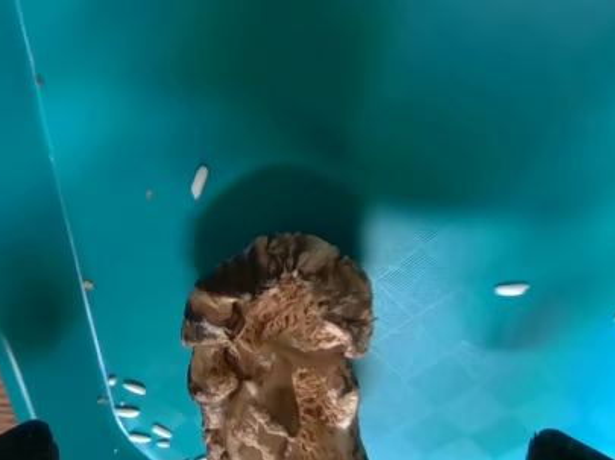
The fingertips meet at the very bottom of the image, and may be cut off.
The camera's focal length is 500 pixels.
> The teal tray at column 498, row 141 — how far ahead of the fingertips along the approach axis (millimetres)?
roughly 19 millimetres
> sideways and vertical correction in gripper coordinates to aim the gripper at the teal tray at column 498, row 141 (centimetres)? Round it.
right: 4 centimetres, then up: 5 centimetres
